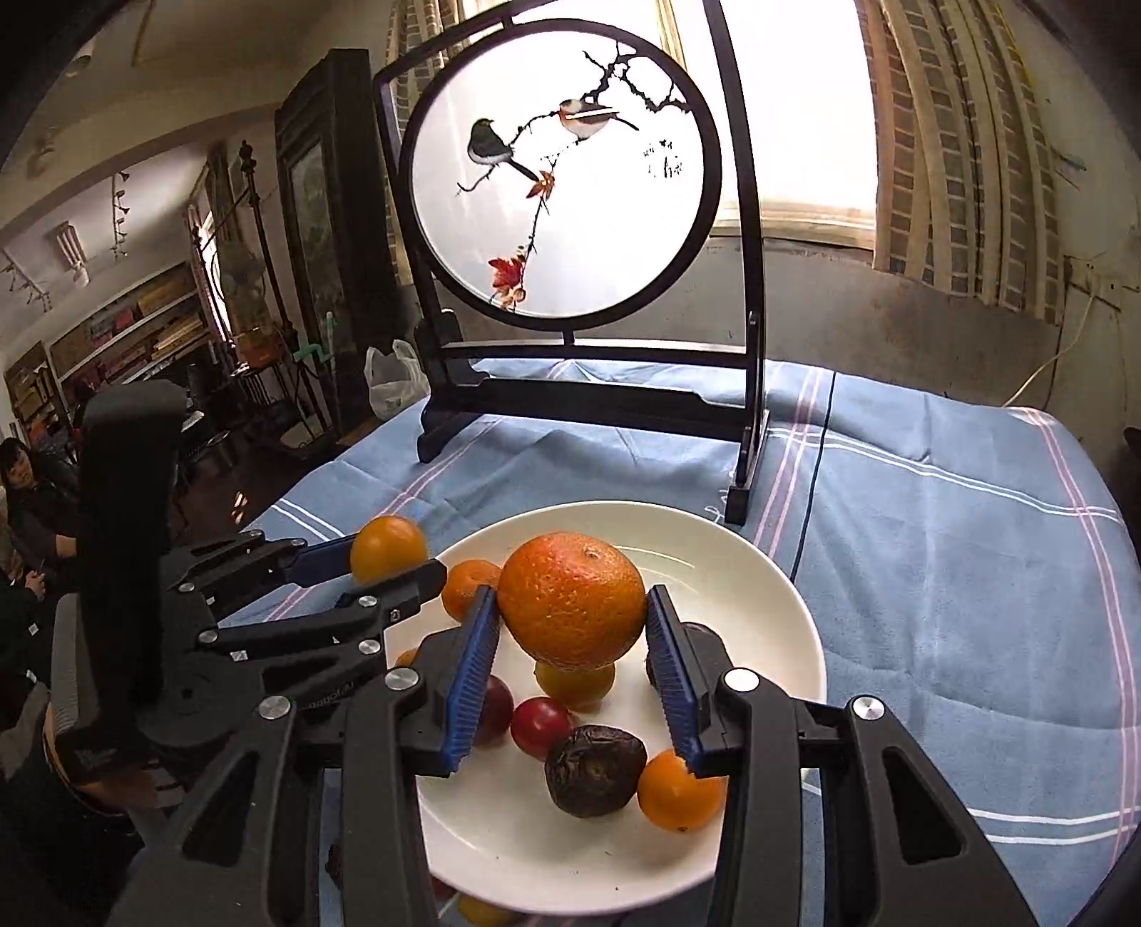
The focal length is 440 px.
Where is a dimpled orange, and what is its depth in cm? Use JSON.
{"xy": [572, 601], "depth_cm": 10.6}
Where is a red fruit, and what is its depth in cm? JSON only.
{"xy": [543, 717], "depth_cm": 18.5}
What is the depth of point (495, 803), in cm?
17.3
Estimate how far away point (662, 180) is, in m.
0.27
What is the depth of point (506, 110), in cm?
26.7
